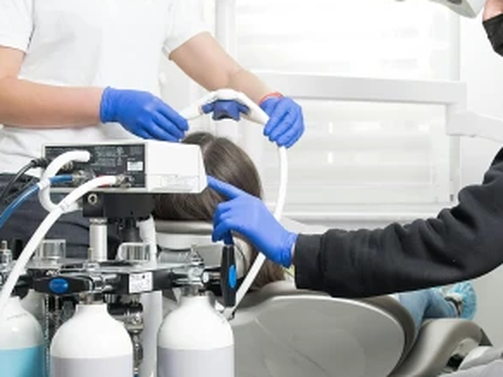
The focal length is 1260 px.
Q1. Has the blue nitrile glove at (142, 114) got more than 1 m of space between it and the camera?
A1. Yes.

Q2. Has pixel (266, 228) got more than 1.4 m of space between it and the camera?
A2. Yes.

Q3. Has pixel (434, 248) got more than 1 m of space between it and the camera?
A3. Yes.

Q4. Has pixel (190, 334) got more than 3.7 m of space between it and the camera?
A4. No.

Q5. Has pixel (173, 360) got more than 4 m of space between it and the camera?
A5. No.

